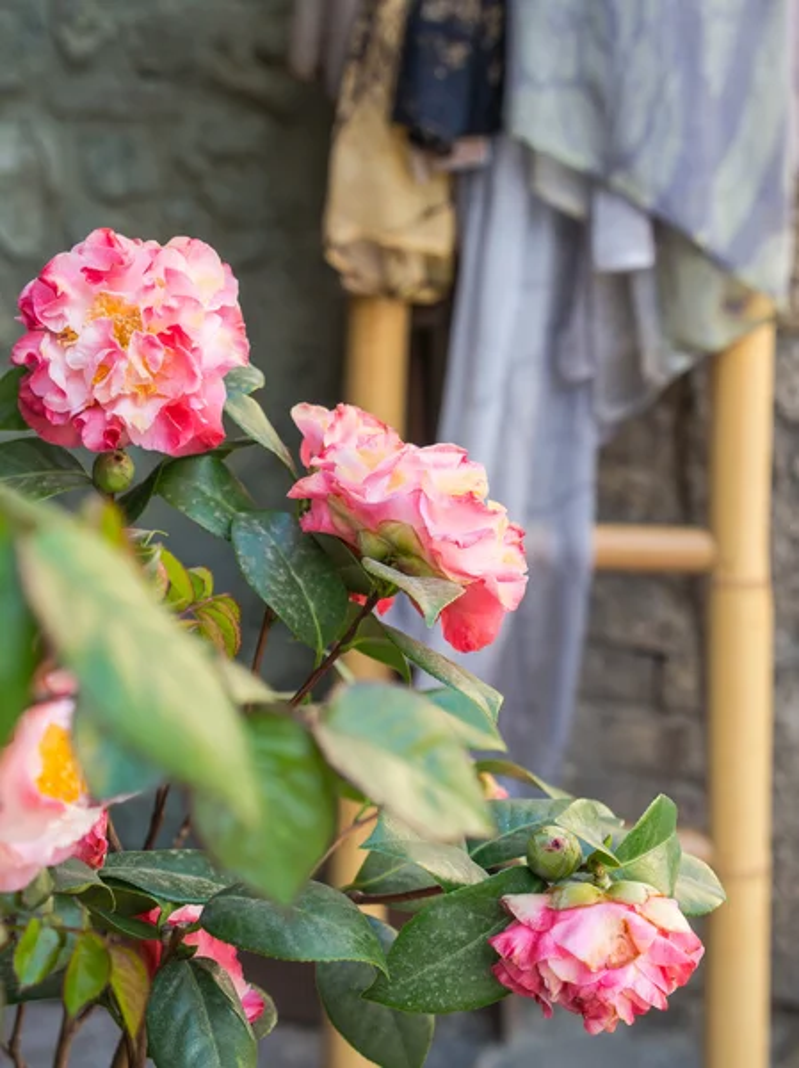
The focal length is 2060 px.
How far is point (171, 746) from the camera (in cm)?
53.3
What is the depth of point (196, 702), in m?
0.541
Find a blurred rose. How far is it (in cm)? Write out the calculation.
Location: (597, 956)
Edges: (495, 949), (700, 958)
Apparent size = sqrt((700 - 495)^2 + (958 - 949)^2) = 205 px
Real size ≈ 7.7 cm
Depth = focal length * real size / apparent size = 2060 * 7.7 / 205 = 77.4 cm
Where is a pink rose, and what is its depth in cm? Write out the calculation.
Location: (413, 515)
Edges: (292, 410), (518, 604)
Apparent size = sqrt((518 - 292)^2 + (604 - 410)^2) = 298 px
Real size ≈ 11.4 cm
Depth = focal length * real size / apparent size = 2060 * 11.4 / 298 = 78.8 cm
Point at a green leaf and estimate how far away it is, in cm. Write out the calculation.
Location: (134, 663)
Edges: (34, 534), (251, 816)
Apparent size = sqrt((251 - 34)^2 + (816 - 534)^2) = 356 px
Real size ≈ 9.3 cm
Depth = focal length * real size / apparent size = 2060 * 9.3 / 356 = 53.8 cm
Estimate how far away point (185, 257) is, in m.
0.829
